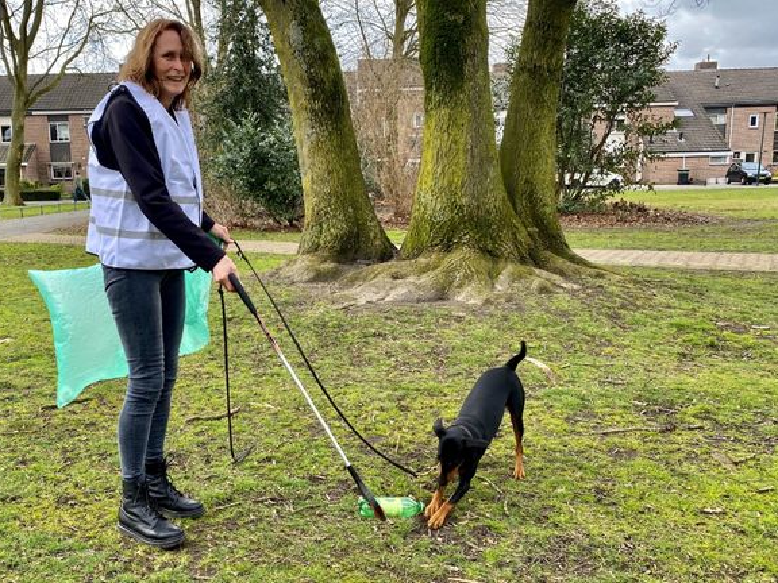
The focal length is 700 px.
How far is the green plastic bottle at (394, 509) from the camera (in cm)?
291.4
